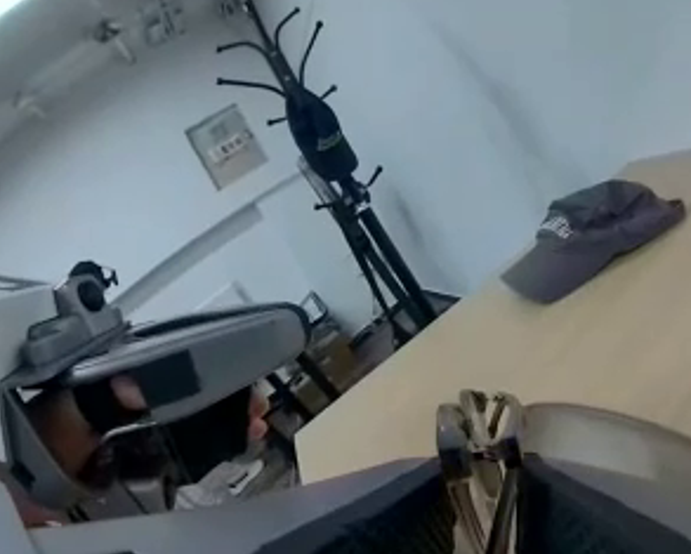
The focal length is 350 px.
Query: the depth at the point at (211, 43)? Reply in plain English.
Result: Depth: 2.83 metres.
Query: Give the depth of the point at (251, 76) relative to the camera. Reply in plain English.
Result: Roughly 2.91 metres from the viewpoint.
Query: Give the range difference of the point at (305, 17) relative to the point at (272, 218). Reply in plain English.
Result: -0.96 metres, approximately.
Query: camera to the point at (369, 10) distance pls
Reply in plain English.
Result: Close to 1.46 metres.
